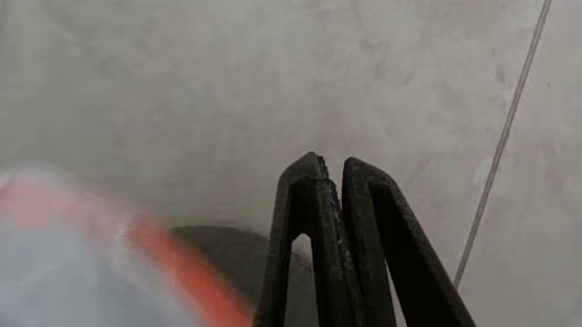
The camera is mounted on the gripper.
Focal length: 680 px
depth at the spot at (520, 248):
38 centimetres.
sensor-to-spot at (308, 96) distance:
40 centimetres.
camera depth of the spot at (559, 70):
38 centimetres.
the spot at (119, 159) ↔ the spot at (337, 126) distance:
13 centimetres.
